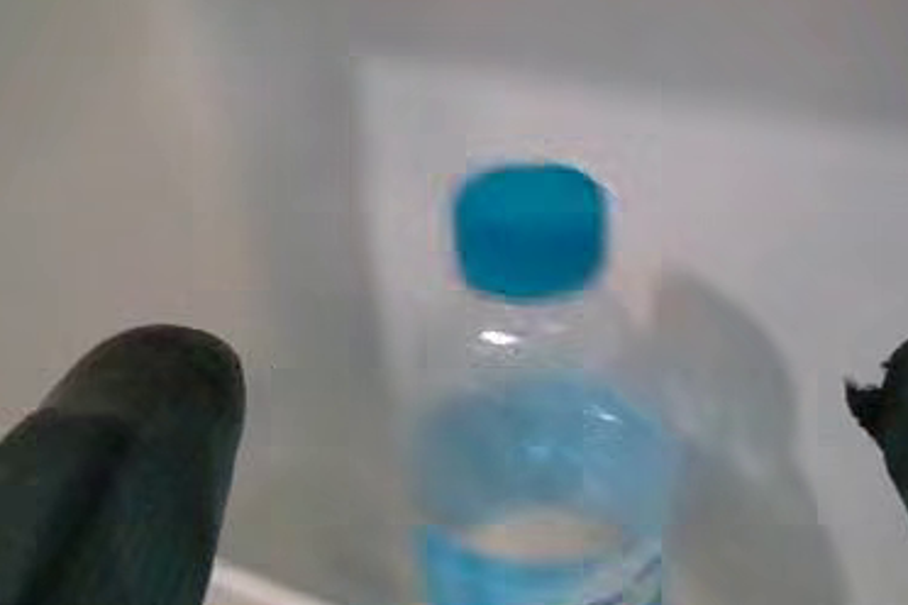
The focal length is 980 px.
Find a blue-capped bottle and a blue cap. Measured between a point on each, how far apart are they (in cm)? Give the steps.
Blue-capped bottle: pixel (545, 452), depth ≈ 19.2 cm
Blue cap: pixel (530, 218), depth ≈ 17.8 cm
Difference across the image ≈ 4.5 cm
Depth difference = 19.2 − 17.8 = 1.4 cm
Total distance = √(difference across the image² + depth difference²) = √(4.5² + 1.4²) = 4.7 cm
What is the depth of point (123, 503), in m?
0.07
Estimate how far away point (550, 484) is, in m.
0.19
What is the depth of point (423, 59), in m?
0.24
